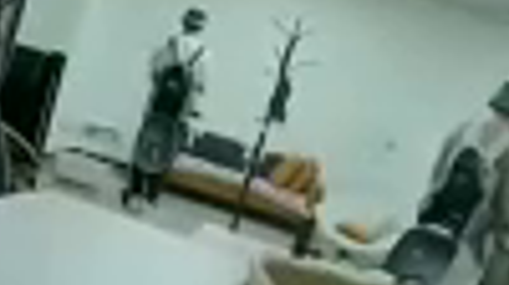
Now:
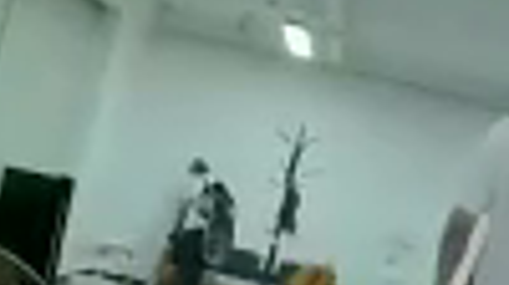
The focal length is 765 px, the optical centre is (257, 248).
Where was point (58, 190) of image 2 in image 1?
[50, 66]
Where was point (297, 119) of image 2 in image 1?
[293, 10]
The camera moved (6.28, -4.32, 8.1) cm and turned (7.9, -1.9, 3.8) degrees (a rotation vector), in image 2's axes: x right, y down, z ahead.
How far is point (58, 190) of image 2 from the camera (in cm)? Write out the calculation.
Match in image 1: (50, 66)
Lens distortion: too large to triangulate
Estimated depth ≈ 485.7 cm
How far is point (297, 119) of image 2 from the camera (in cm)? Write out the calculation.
Match in image 1: (293, 10)
Lens distortion: too large to triangulate
Estimated depth ≈ 488.6 cm
